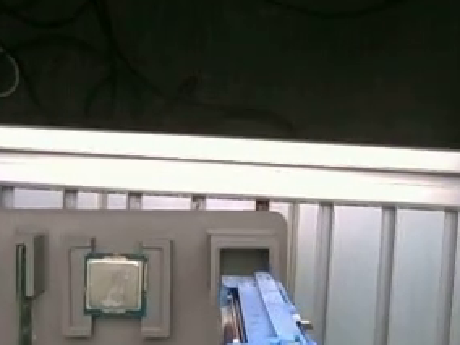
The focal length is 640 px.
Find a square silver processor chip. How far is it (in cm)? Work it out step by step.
Location: (117, 287)
Endpoints: (86, 285), (144, 285)
Apparent size = 144 - 86 = 58 px
Actual size ~ 3.4 cm
Distance from the camera = focal length * actual size / apparent size = 640 * 3.4 / 58 = 37.5 cm
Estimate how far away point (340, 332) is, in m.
0.403
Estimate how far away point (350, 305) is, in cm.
40.3
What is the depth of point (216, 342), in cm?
39.1
